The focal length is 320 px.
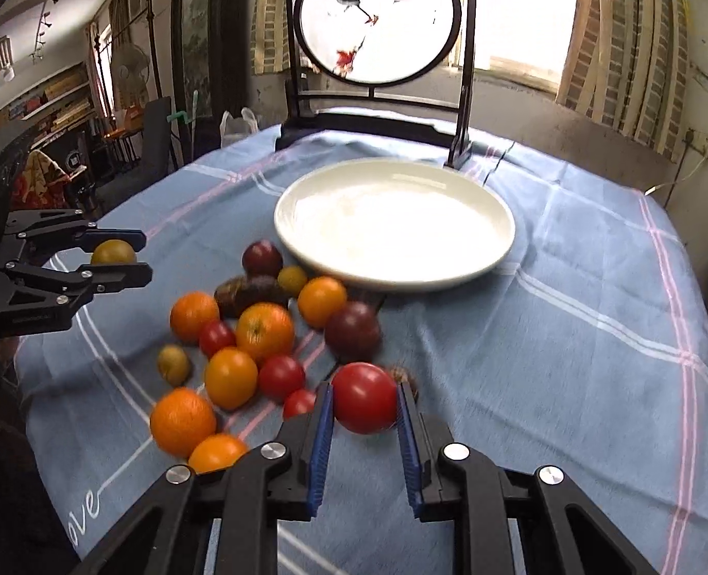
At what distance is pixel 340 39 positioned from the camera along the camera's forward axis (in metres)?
0.44

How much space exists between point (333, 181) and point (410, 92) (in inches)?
38.47

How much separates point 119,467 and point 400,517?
19.3 centimetres

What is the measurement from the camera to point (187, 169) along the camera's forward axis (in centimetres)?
53.1

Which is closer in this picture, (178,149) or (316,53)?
(316,53)

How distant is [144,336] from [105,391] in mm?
65

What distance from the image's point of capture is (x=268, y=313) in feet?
0.71

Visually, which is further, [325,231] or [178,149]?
[178,149]

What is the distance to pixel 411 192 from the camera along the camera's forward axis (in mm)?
402

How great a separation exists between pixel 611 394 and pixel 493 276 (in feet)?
0.52

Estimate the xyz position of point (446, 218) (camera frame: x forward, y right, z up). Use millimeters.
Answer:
(358, 108, 83)

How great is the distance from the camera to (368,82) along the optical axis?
485 millimetres

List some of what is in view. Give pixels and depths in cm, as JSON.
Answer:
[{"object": "red tomato", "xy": [364, 397], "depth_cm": 10.5}, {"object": "empty white plate", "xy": [395, 224], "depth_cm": 34.9}]

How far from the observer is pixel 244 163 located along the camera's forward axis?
0.53m

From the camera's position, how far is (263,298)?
0.23 meters

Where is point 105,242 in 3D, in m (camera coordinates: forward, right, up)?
(0.173, -0.176, 0.036)

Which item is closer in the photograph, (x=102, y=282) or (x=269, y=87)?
(x=102, y=282)

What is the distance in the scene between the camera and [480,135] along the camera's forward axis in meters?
0.61
